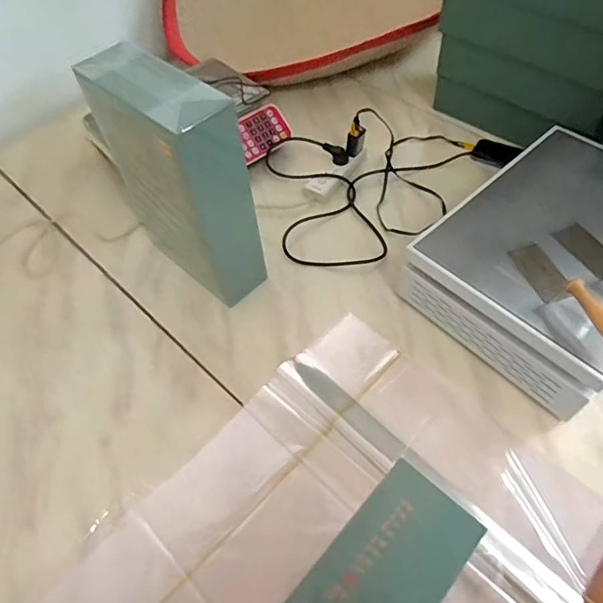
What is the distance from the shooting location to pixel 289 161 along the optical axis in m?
1.014

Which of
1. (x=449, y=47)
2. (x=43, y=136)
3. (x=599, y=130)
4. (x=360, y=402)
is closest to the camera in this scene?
(x=360, y=402)

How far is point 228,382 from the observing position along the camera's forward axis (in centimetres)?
75.7

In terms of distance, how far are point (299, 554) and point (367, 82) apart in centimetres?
105.8

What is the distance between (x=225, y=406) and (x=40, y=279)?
1.485 feet

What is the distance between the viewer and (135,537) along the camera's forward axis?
0.629 metres

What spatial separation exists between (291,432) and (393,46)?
0.962 meters

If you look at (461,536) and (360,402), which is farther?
(360,402)

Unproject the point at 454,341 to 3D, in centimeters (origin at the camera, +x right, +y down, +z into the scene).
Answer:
(24.4, 6.4, 76.3)

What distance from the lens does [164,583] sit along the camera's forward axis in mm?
600

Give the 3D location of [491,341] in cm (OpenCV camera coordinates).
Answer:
(27.8, 5.8, 70.0)

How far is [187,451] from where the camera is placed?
716 mm

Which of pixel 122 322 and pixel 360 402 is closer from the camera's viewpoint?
pixel 360 402

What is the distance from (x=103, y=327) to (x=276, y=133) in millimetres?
534

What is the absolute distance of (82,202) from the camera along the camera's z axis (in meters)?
0.953

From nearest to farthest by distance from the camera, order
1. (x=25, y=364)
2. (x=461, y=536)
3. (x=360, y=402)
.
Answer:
(x=461, y=536) → (x=360, y=402) → (x=25, y=364)

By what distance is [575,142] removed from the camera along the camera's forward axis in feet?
2.715

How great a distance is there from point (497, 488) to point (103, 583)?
0.526 m

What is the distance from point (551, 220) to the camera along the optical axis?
2.455 ft

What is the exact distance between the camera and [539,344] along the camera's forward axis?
62.6 centimetres

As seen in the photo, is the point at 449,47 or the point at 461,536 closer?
the point at 461,536

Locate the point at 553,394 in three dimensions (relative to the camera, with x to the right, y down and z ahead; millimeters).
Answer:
(349, 128, 662)

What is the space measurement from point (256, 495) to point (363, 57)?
1.034m
